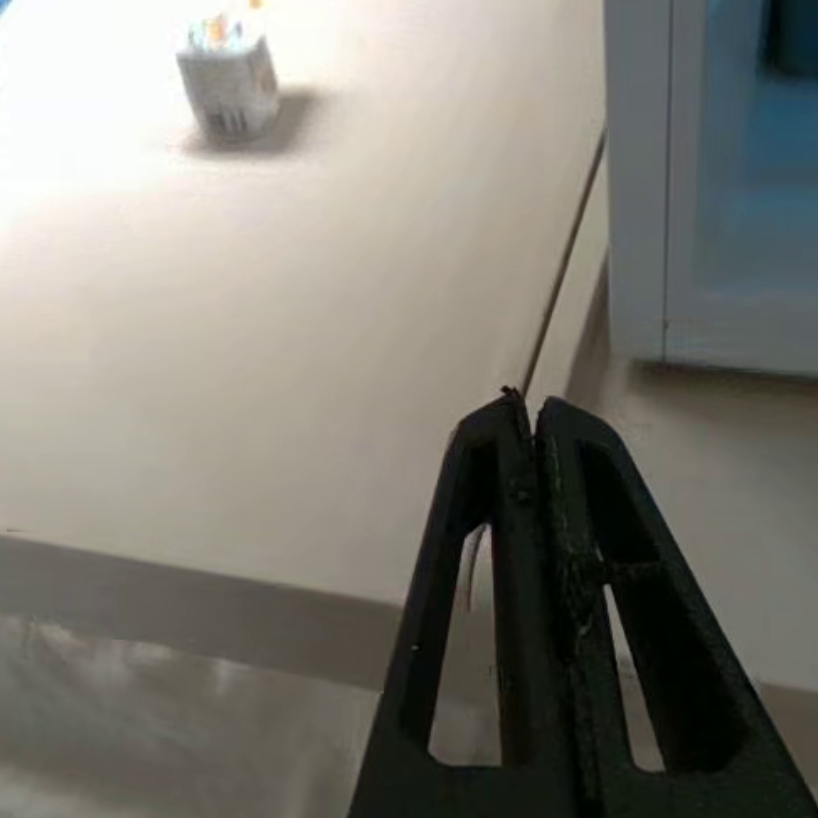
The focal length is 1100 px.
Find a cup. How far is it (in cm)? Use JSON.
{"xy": [228, 74], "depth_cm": 58.3}
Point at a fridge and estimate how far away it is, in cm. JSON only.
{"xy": [640, 140], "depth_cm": 36.6}
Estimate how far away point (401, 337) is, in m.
0.497
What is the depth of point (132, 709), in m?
0.853
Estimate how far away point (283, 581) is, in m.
0.425
